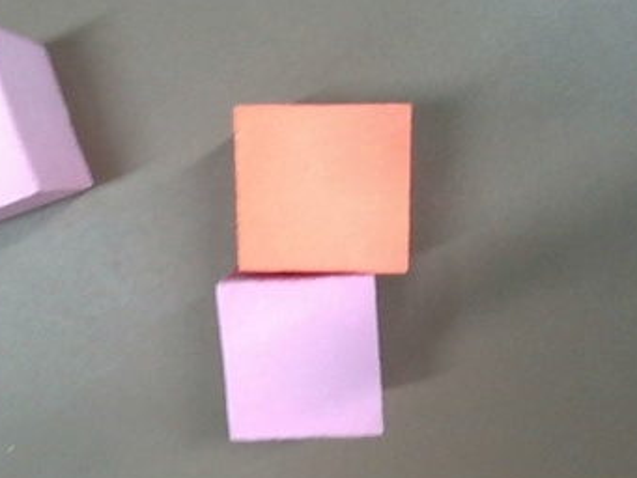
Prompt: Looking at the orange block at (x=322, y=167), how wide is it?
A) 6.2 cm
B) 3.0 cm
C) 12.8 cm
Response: A

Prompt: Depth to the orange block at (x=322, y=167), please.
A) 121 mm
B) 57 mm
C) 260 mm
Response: C

